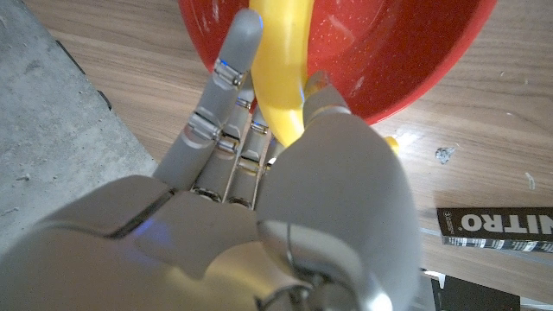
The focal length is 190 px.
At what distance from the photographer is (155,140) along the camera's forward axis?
0.378 m

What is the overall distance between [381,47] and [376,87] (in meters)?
0.028

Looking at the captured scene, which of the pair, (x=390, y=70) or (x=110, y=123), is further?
(x=110, y=123)

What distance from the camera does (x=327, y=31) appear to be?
6.20 inches

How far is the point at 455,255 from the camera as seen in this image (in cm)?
44.3

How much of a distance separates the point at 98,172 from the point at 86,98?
0.384 ft

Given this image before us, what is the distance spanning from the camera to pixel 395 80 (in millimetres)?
144

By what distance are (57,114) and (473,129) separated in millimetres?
502

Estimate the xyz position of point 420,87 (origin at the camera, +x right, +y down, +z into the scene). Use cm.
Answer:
(9.6, -4.3, 12.4)

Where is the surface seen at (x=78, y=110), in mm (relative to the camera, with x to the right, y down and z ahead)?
(-291, -69, 287)

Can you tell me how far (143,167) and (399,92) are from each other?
0.492m

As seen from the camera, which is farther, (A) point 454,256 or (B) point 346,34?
(A) point 454,256

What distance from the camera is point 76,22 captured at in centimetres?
21.3

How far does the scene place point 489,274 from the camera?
483 millimetres

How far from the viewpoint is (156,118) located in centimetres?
32.0

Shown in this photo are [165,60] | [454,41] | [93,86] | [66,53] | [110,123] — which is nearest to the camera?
[454,41]

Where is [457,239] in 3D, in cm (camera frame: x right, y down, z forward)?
(27.8, 11.1, 28.9)

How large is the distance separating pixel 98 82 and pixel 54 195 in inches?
6.55

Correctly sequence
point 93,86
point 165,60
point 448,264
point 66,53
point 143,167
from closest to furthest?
point 165,60, point 66,53, point 93,86, point 143,167, point 448,264

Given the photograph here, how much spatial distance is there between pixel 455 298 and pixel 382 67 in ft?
3.654

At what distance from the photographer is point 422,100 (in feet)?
0.594

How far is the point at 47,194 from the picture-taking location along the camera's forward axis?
274 mm
